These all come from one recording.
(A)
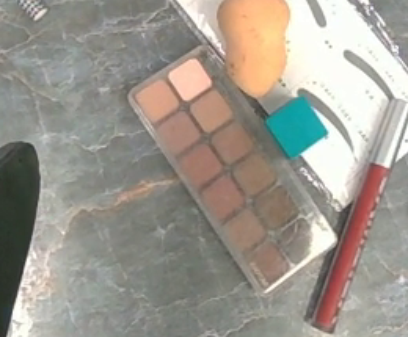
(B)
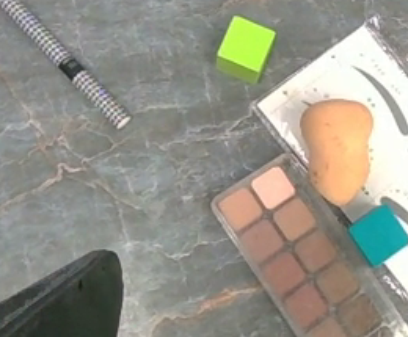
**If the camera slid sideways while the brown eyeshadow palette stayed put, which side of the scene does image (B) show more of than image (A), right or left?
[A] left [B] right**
[A]

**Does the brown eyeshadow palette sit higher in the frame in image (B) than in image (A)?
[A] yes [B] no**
[B]

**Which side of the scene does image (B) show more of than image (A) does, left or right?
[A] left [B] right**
[A]

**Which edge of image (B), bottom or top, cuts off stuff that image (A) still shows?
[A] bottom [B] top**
[A]

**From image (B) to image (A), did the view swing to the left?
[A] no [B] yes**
[A]

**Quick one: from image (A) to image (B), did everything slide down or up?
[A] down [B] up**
[A]

